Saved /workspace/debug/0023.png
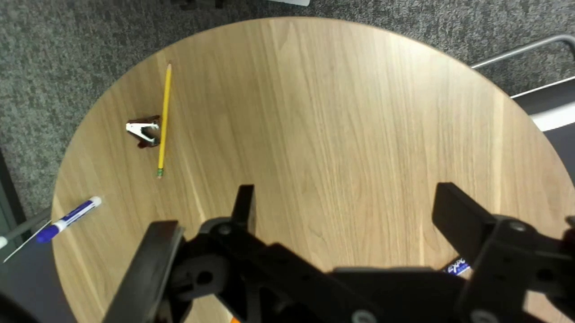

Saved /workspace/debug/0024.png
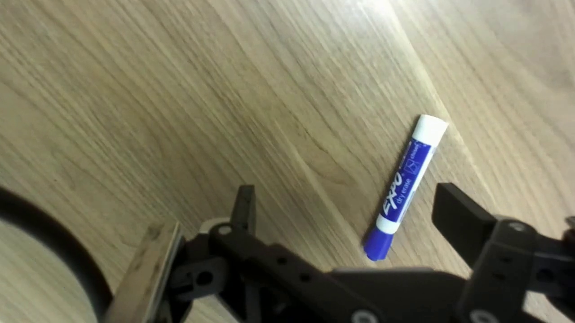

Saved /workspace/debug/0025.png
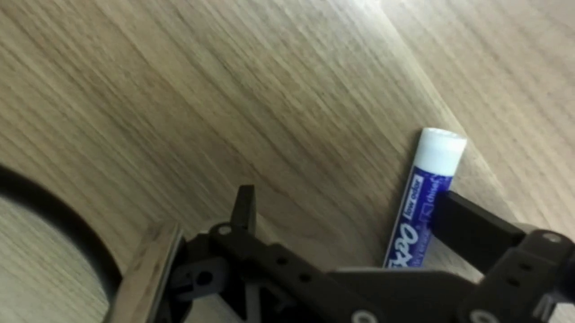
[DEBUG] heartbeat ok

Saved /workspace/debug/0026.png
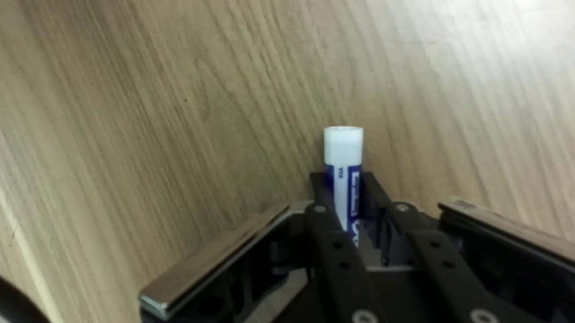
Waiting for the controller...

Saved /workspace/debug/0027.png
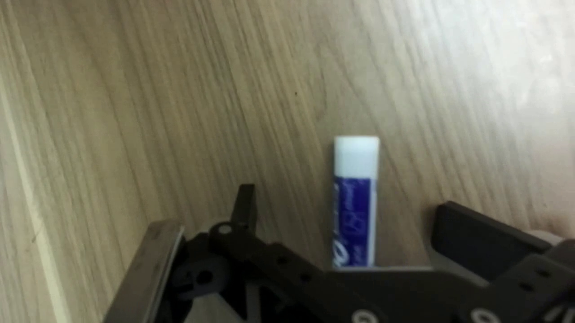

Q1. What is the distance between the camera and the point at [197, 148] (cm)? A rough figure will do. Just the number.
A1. 17

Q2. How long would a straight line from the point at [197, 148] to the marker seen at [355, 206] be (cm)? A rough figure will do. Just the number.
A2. 9

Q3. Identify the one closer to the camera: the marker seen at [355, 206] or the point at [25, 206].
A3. marker seen at [355, 206]

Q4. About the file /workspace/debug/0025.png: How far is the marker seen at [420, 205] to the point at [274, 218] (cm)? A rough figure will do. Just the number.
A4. 7

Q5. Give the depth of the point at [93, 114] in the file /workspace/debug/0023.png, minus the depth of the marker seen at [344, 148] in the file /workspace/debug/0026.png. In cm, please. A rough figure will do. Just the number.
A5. 38

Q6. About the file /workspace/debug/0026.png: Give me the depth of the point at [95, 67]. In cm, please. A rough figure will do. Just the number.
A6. 21

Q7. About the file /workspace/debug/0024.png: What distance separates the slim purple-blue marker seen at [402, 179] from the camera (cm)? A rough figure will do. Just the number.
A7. 25

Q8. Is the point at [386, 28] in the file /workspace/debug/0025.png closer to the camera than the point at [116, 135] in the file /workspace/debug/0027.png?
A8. yes

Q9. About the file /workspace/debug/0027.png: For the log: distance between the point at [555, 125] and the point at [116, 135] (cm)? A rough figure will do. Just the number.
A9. 21

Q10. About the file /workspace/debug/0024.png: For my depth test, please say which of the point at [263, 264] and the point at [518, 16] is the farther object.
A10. point at [518, 16]

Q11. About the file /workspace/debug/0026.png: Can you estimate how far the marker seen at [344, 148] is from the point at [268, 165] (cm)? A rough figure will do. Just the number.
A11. 5

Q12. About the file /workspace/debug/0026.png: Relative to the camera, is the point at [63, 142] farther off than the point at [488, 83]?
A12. yes

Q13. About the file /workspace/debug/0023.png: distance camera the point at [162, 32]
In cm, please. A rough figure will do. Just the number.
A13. 123

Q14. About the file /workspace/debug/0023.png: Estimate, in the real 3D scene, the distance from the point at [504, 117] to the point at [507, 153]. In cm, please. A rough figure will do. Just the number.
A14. 5

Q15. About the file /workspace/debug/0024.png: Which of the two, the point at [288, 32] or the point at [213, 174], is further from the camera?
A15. point at [213, 174]

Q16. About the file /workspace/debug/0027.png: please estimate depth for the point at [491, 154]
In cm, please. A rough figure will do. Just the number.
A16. 14

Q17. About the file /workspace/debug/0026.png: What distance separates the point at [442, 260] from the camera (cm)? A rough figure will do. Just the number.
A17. 9

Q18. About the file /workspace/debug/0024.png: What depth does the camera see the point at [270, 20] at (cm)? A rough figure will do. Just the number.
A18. 22

